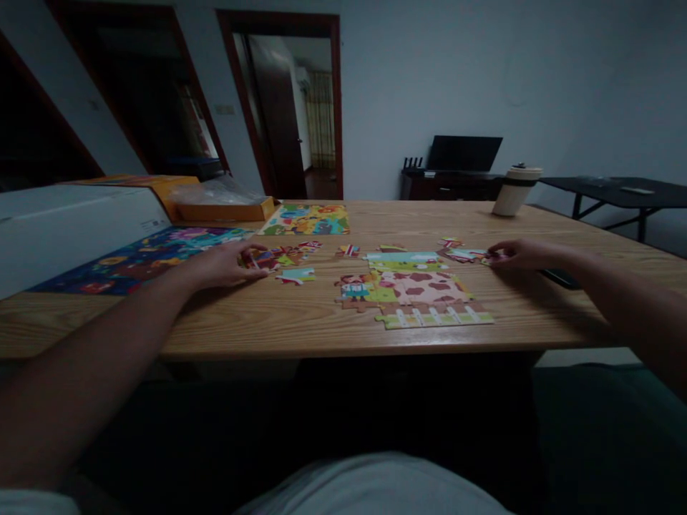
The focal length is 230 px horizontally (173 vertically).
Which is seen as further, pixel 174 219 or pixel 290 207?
pixel 290 207

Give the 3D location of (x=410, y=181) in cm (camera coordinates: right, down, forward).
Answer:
(75.4, -112.0, 245.5)

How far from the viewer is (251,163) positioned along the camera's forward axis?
8.190ft

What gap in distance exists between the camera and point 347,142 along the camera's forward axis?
2334 mm

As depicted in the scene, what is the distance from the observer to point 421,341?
0.278m

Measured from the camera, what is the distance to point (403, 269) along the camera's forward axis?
0.423m

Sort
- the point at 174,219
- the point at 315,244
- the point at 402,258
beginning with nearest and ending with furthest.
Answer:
the point at 402,258, the point at 315,244, the point at 174,219

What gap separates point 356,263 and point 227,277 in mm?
220

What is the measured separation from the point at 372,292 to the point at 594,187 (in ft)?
7.021

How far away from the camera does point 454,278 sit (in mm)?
396

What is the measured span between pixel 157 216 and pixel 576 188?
2.330 metres

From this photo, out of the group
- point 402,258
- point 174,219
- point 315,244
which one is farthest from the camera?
point 174,219

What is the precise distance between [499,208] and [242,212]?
32.42 inches

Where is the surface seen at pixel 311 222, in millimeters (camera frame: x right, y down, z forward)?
(-89, -134, 657)

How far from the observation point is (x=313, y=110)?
5218mm

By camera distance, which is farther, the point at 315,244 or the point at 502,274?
the point at 315,244

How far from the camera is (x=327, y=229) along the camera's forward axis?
0.607 m

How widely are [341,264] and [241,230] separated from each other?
0.317 metres

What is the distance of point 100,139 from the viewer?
2004 millimetres

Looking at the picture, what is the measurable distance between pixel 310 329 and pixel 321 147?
6.939 meters

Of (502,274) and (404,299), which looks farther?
(502,274)

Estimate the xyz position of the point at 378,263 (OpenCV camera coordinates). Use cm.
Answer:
(7.2, 1.6, 44.4)

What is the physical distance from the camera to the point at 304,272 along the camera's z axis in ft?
1.390
